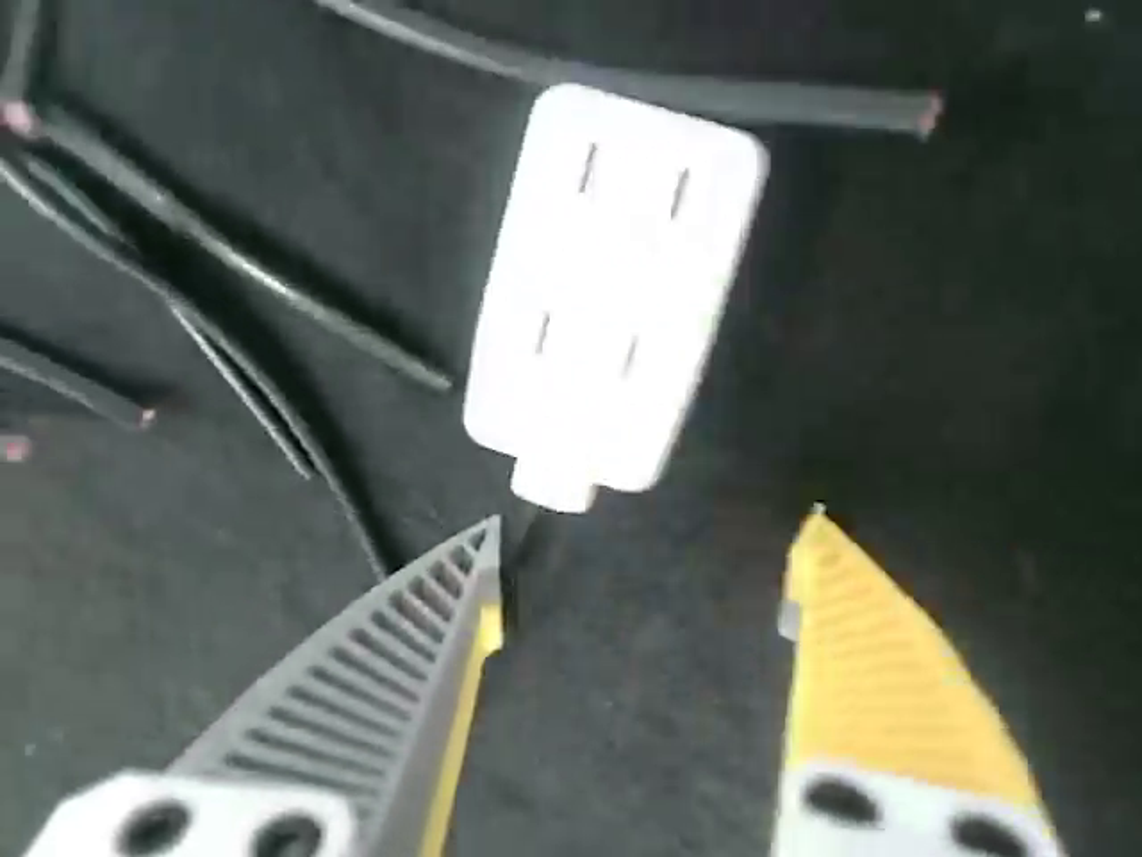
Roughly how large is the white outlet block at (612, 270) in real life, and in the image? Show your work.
Actual span: about 6.1 cm
Opposite edges: (546, 508), (659, 107)
Span in pixels = sqrt((659 - 546)^2 + (508 - 107)^2) = 417 px
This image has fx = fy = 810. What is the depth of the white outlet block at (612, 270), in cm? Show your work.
Distance from the camera = focal length * actual span / span in pixels = 810 * 6.1 / 417 = 11.8 cm
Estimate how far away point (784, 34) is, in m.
0.114
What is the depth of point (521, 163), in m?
0.119
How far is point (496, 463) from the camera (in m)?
0.138
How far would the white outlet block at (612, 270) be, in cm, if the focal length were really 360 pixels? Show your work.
Distance from the camera = focal length * actual span / span in pixels = 360 * 6.1 / 417 = 5.3 cm
